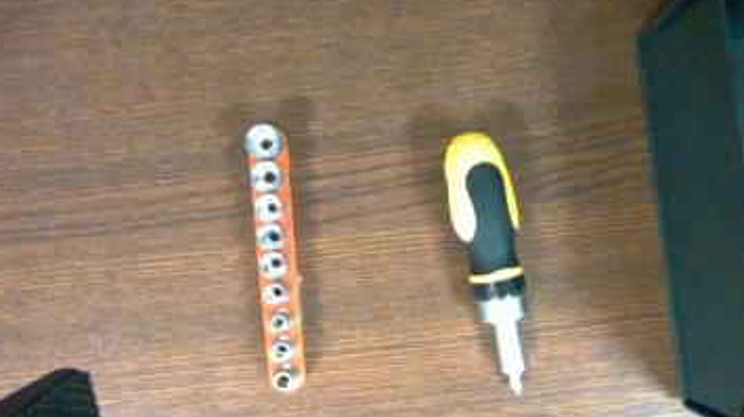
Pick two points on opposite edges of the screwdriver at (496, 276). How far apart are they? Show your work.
Actual span ≈ 12.2 cm
Opposite edges: (468, 133), (520, 391)
Span in the image = √((520 - 468)² + (391 - 133)²) = 263 px
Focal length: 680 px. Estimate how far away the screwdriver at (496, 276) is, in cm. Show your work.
Distance = focal length · actual span / span in the image = 680 · 12.2 / 263 = 31.5 cm
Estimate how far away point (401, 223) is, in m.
0.33
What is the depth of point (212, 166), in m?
0.33
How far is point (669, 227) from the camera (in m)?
0.32
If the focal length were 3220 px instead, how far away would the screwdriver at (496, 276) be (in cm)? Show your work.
Distance = focal length · actual span / span in the image = 3220 · 12.2 / 263 = 149.4 cm
